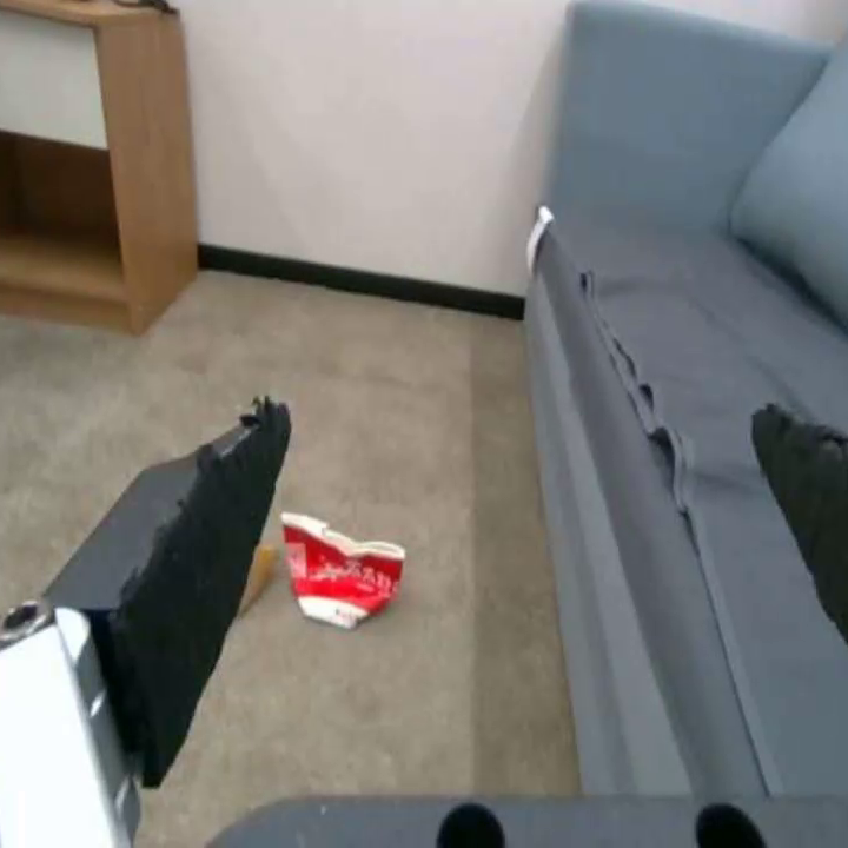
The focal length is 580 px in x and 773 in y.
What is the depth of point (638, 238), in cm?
101.1
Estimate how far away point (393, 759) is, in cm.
63.8
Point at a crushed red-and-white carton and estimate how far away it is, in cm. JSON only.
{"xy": [340, 572], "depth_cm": 75.7}
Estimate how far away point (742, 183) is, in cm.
118.0
